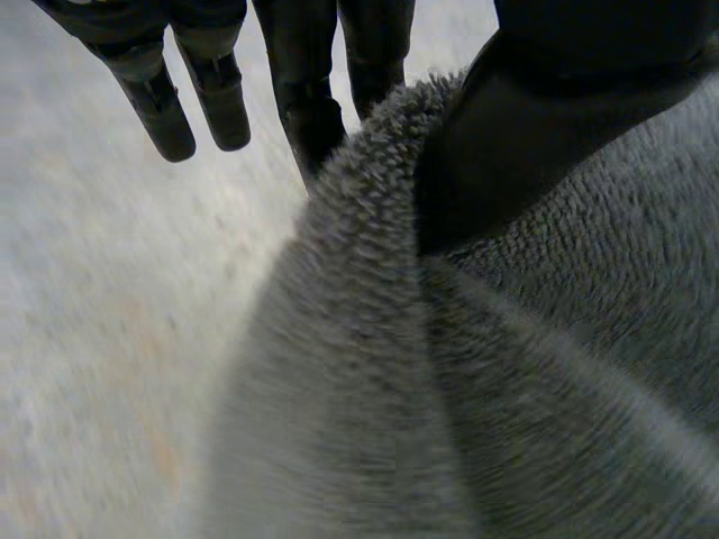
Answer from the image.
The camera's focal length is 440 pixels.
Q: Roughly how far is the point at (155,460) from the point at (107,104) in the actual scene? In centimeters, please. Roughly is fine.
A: 55
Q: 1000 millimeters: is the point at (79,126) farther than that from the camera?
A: no
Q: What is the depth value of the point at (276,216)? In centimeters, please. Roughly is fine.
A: 65
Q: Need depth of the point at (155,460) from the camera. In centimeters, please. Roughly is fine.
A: 50
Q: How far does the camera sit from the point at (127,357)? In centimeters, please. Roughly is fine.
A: 55
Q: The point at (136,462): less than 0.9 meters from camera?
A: yes
